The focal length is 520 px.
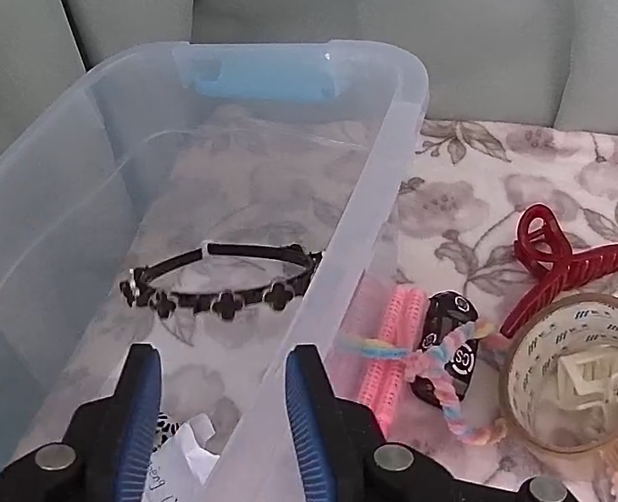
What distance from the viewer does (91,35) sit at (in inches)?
13.72

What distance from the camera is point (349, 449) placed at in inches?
3.27

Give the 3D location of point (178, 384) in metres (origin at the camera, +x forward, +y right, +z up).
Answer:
(0.330, -0.084, -0.089)

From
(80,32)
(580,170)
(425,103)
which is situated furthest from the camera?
(580,170)

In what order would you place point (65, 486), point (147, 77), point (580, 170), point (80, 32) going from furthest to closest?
1. point (580, 170)
2. point (80, 32)
3. point (147, 77)
4. point (65, 486)

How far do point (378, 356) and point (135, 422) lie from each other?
0.205 meters

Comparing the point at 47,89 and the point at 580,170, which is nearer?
the point at 47,89

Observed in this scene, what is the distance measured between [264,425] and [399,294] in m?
0.185

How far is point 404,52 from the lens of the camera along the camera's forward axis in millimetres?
243

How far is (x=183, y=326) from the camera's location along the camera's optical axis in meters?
0.362

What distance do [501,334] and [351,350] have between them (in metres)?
0.095

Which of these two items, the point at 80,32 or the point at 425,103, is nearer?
the point at 425,103

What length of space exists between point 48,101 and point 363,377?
28.7 cm

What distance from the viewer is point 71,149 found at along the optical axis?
0.288m

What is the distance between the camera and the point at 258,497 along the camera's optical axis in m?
0.124

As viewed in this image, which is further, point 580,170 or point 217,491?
point 580,170

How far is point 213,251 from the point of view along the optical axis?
402mm

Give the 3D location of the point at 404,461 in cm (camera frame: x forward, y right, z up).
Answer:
(7.9, 1.6, -3.4)

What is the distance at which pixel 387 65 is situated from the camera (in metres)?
0.241

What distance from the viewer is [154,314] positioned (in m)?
0.371

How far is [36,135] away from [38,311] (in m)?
0.110

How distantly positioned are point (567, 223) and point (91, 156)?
34.2 cm

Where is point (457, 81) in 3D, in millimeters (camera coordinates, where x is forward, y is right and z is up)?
(408, 128, 138)
